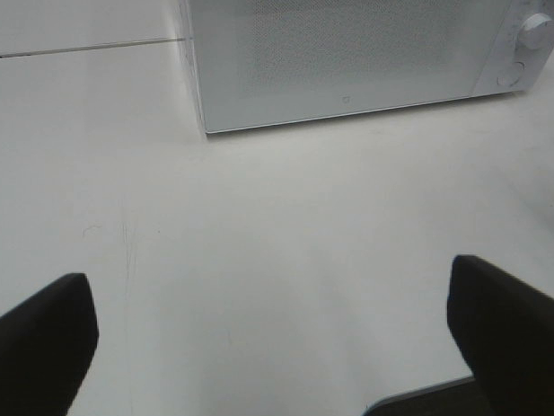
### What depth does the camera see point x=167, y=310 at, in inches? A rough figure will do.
Approximately 15 inches.

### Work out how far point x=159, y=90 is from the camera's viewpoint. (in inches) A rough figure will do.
Approximately 24 inches.

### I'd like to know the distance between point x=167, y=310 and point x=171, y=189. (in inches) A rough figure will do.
Approximately 6 inches.

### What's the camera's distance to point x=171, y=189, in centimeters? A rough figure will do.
Approximately 49 centimeters.

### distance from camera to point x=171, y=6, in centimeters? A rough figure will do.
Approximately 76 centimeters.

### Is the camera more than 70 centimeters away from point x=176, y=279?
Nope.

